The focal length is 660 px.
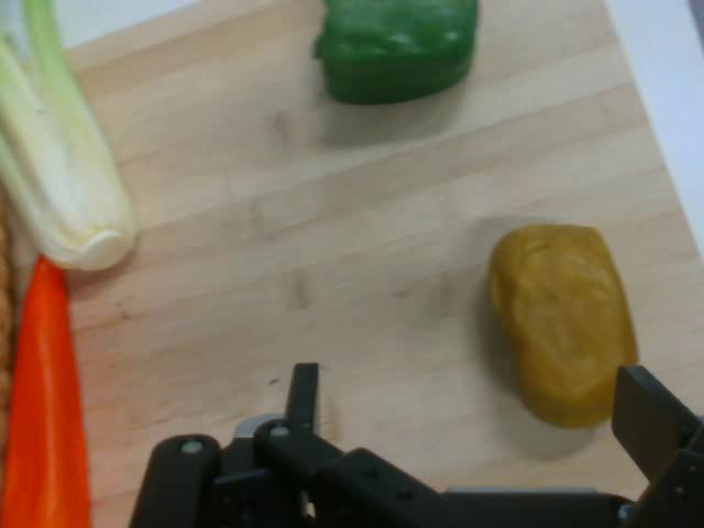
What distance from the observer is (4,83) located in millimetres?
404

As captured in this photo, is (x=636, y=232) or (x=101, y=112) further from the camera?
(x=101, y=112)

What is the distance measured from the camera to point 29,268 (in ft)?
1.34

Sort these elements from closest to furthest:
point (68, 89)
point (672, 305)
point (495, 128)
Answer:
point (672, 305) < point (495, 128) < point (68, 89)

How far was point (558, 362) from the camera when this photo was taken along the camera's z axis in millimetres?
293

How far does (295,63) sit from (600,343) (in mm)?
237

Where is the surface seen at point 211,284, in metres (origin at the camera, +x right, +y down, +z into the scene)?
(-0.081, 0.012, 0.383)

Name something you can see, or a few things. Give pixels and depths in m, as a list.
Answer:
- potato [561, 320]: 0.297 m
- board [308, 254]: 0.373 m
- pepper [399, 46]: 0.329 m
- celery [61, 176]: 0.378 m

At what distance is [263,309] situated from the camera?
1.223ft

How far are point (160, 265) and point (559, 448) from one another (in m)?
0.24

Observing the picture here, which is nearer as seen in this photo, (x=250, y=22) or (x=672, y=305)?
(x=672, y=305)

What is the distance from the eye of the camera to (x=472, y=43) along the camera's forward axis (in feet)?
1.11

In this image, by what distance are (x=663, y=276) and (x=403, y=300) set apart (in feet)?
0.42

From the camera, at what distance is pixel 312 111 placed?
0.39m

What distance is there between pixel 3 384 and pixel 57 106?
0.541 feet

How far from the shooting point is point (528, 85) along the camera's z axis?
365 millimetres

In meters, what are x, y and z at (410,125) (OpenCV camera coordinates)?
(0.033, -0.078, 0.375)

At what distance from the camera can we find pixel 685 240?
332 mm
